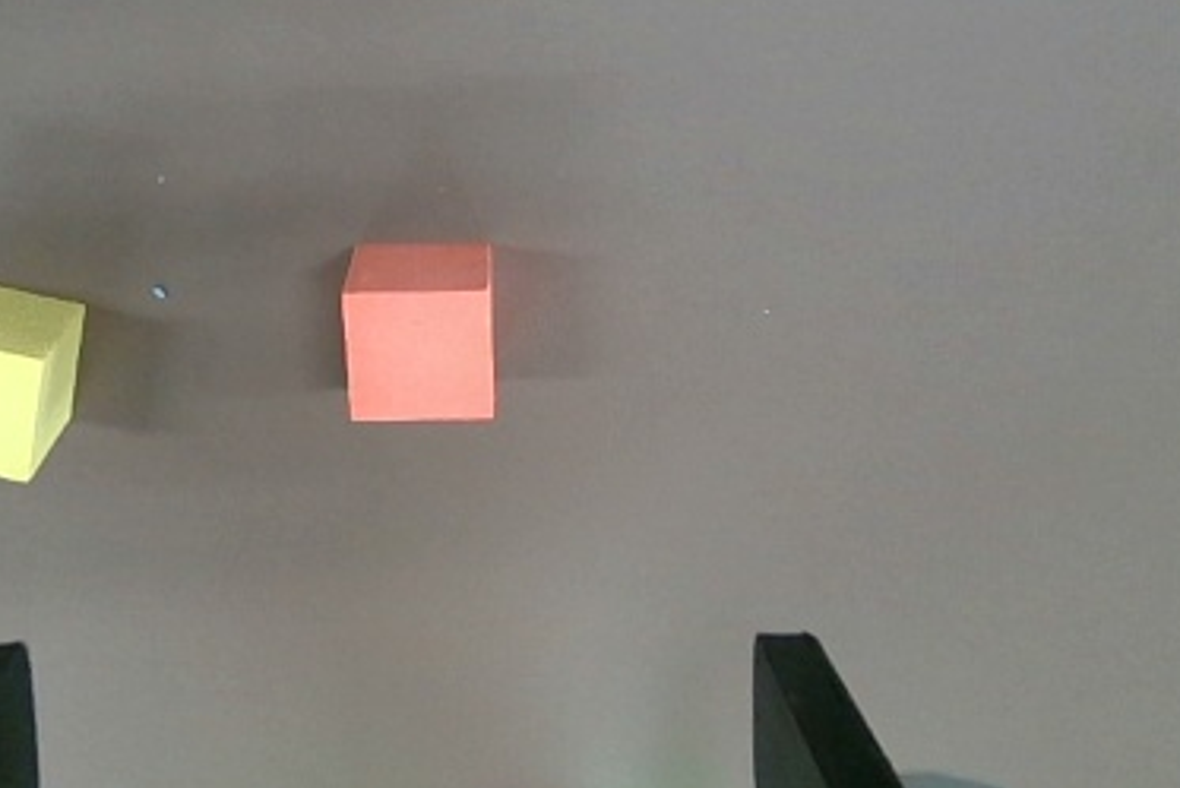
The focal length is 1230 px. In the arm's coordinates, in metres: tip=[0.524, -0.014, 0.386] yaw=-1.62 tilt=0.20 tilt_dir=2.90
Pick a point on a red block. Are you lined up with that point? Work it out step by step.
Red block: pixel (416, 302)
Going straight down, the gripper lands at: (475, 70)
Offset right in the picture ≈ -0.025 m
Offset up in the picture ≈ -0.085 m
Picture right, in the arm's axes = (cos(yaw), sin(yaw)) = (cos(-1.62), sin(-1.62)) = (-0.049, -0.999)
Picture up, in the arm's axes = (-sin(yaw), cos(yaw)) = (0.999, -0.049)
Move = offset right * picture right + offset up * picture up = -0.025 * (-0.049, -0.999) + (-0.085) * (0.999, -0.049) = (-0.084, 0.029) m
Target = tip + move = (0.524, -0.014) + (-0.084, 0.029) = (0.440, 0.015) m
Distance to move = sqrt((-0.084)^2 + 0.029^2) = 0.089 m
Lined up (within 0.02 m)? 0.089 >= 0.02, so no
